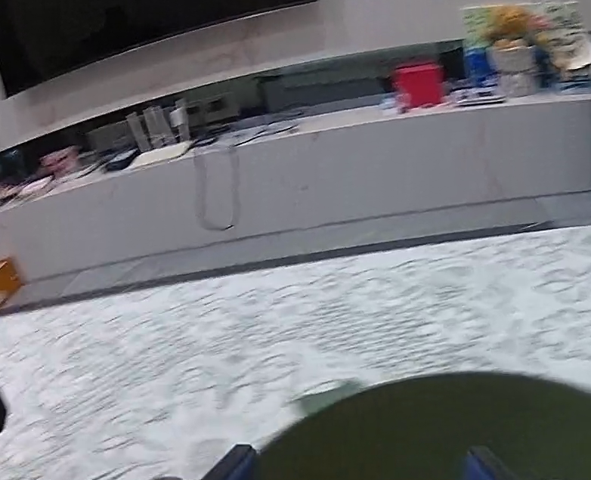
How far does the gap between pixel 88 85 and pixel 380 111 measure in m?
1.06

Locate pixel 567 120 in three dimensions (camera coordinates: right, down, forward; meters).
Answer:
(0.801, -0.384, 1.545)

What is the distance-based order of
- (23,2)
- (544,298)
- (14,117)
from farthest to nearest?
(14,117) → (23,2) → (544,298)

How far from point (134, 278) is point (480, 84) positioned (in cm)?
128.4

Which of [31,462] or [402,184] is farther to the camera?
[402,184]

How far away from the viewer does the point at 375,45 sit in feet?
5.89

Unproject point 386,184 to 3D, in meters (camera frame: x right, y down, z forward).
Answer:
(0.274, -0.171, 1.712)

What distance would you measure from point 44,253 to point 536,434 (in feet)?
6.67

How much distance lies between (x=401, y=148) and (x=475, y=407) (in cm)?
148.6

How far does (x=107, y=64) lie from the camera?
191.0cm

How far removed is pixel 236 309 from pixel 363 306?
125 millimetres

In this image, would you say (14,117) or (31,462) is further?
(14,117)

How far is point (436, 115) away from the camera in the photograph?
1613mm

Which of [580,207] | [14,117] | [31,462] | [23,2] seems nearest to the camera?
[31,462]

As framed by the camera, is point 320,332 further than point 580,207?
No

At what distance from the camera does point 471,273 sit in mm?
490

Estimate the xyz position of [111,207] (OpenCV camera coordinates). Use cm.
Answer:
(-62.5, -12.2, 185.9)

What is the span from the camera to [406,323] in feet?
1.44

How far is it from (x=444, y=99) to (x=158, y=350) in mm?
1473

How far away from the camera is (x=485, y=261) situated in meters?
0.50

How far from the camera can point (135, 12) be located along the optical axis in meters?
1.75

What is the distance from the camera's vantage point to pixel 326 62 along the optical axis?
1892 millimetres

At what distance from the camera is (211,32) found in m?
1.83
